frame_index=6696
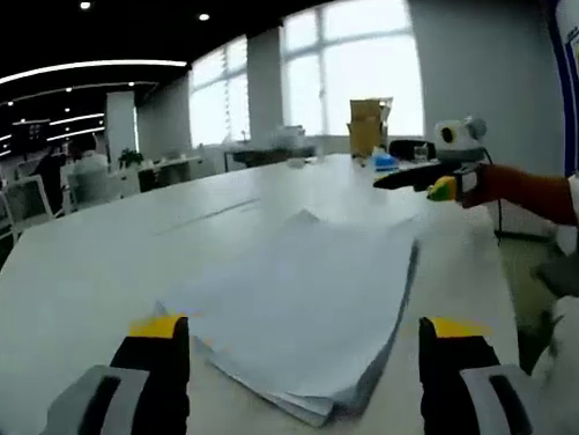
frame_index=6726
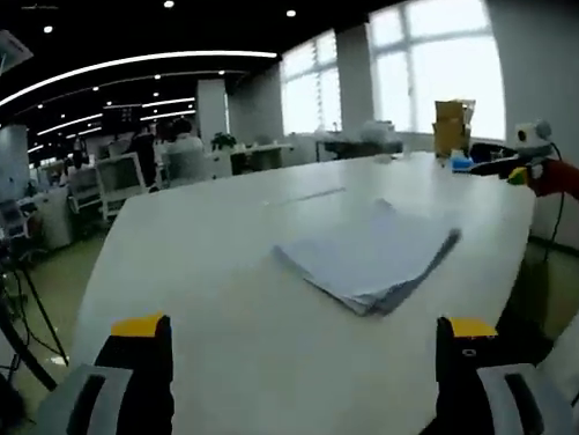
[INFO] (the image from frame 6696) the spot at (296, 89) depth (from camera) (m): 2.79
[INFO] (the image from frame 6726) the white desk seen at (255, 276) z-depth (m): 0.34
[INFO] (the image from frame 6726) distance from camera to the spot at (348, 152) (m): 3.04
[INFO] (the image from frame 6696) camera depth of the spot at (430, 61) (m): 1.74
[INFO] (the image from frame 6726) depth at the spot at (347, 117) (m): 3.30
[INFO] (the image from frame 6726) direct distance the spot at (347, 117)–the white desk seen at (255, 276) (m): 3.46
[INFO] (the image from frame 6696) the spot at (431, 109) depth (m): 1.92
